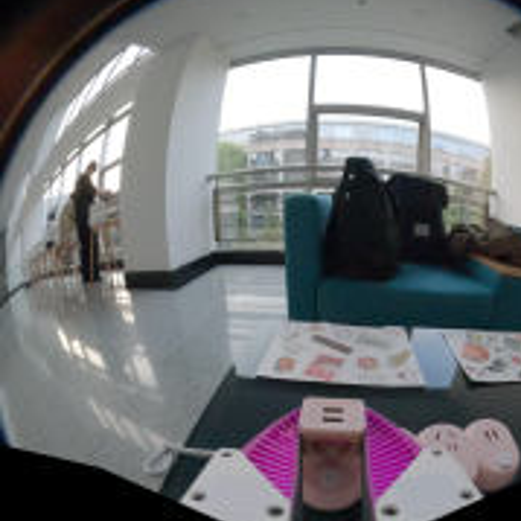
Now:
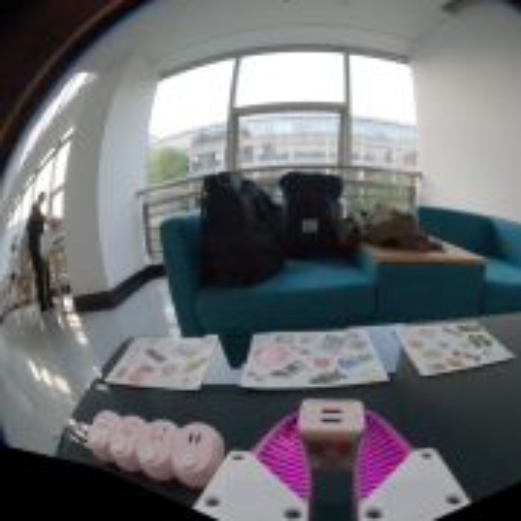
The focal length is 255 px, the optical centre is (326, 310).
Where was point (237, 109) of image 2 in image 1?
[316, 106]
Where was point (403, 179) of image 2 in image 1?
[479, 195]
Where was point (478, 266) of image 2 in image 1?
out of view
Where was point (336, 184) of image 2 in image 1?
[442, 193]
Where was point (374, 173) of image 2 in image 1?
[455, 187]
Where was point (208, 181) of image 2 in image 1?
[354, 163]
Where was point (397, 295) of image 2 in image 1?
[510, 308]
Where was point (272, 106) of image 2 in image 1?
[352, 107]
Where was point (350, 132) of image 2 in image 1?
[429, 143]
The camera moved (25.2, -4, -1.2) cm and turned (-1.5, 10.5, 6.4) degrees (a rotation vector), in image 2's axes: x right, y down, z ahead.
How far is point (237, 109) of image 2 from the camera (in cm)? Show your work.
Match in image 1: (316, 106)
Lens distortion: too large to triangulate
Depth by eye ≈ 201.3 cm
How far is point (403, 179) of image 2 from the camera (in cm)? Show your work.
Match in image 1: (479, 195)
Lens distortion: too large to triangulate
Depth by eye ≈ 247.1 cm
